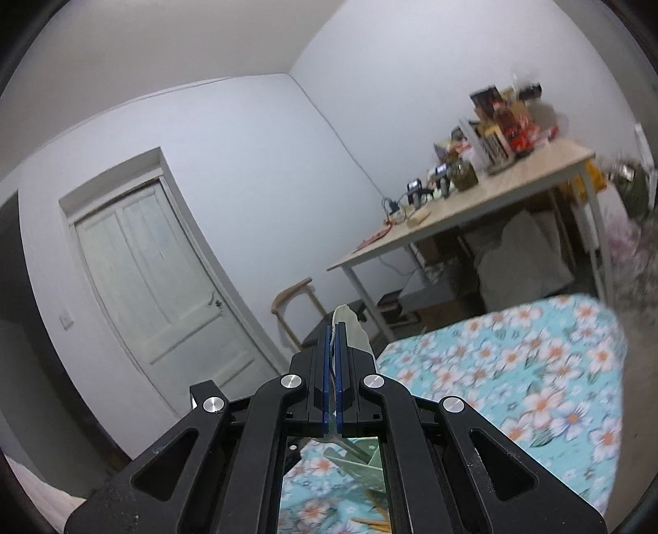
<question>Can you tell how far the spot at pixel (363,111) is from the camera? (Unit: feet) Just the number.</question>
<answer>6.5</answer>
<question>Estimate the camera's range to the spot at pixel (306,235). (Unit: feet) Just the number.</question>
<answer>5.9</answer>
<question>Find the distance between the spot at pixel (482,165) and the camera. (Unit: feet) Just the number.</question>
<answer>3.1</answer>
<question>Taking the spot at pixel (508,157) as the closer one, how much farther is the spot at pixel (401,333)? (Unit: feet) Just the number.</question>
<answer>2.9</answer>
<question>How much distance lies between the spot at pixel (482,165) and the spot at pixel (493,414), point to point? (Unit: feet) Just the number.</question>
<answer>3.5</answer>
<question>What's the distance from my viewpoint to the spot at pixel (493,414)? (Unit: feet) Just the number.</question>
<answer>0.9</answer>
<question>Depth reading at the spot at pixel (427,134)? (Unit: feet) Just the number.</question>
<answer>5.7</answer>
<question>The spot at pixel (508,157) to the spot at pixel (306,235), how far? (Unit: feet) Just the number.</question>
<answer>4.6</answer>
